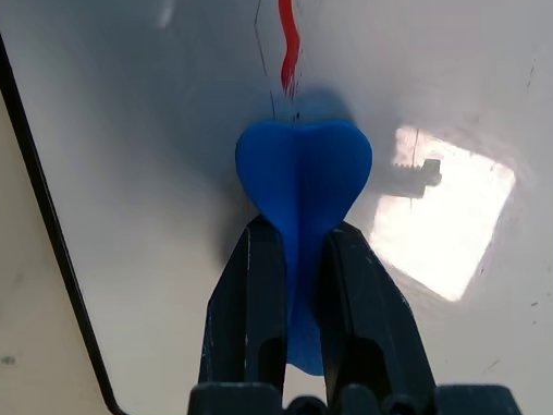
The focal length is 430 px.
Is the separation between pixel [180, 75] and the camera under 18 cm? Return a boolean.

true

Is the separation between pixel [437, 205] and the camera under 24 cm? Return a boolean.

true

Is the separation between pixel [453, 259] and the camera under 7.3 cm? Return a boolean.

false

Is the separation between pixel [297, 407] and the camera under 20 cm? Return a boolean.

true

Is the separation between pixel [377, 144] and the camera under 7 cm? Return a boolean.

false

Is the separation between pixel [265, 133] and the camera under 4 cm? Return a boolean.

false

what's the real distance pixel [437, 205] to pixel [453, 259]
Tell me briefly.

Around 2.2 cm, point to point.

